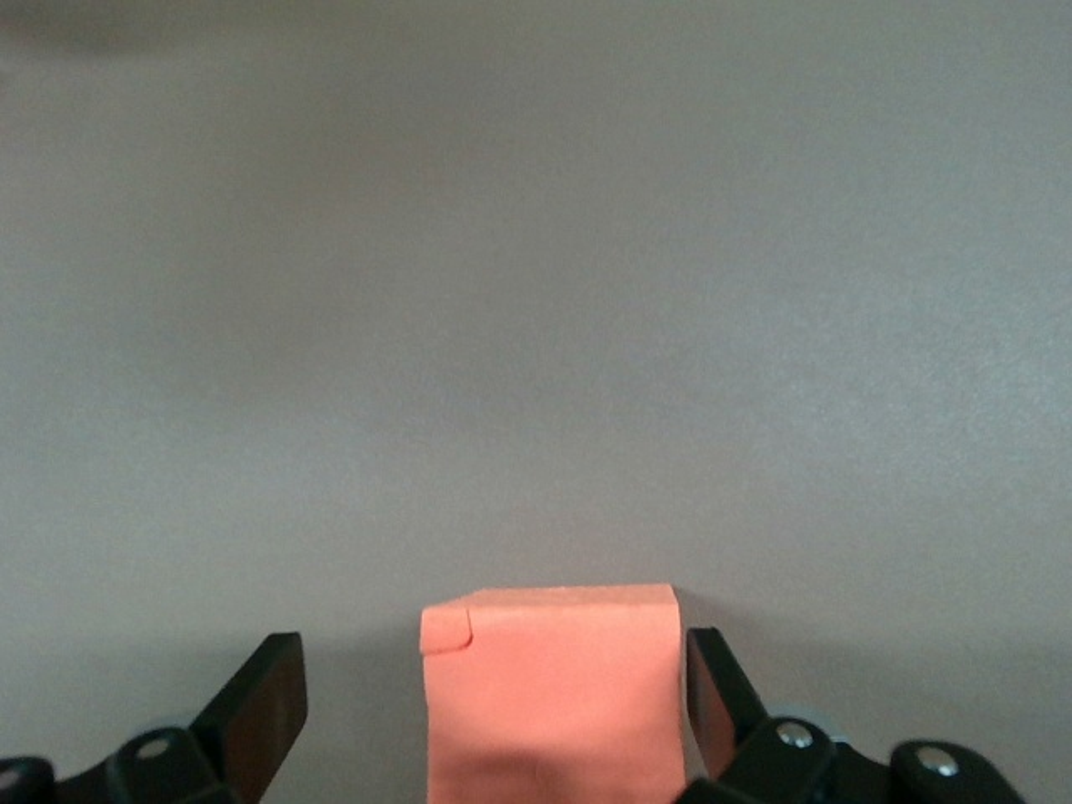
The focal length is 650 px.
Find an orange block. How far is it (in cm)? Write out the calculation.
Position in the image: (553, 685)
Edges: (427, 700), (678, 693)
Span in the image = √((678 - 427)² + (700 - 693)²) = 251 px
Actual span ≈ 5.7 cm
Depth = focal length · actual span / span in the image = 650 · 5.7 / 251 = 14.8 cm
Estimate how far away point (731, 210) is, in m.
0.219
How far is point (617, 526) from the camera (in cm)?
20.6
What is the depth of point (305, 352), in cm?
23.5
